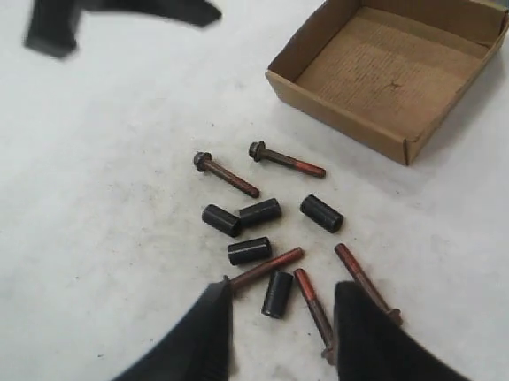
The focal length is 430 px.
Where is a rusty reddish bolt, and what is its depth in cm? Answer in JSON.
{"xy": [343, 252], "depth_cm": 34.3}
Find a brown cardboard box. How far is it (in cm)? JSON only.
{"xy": [376, 68], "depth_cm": 42.1}
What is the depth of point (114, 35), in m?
0.547
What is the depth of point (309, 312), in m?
0.335
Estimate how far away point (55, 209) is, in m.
0.446
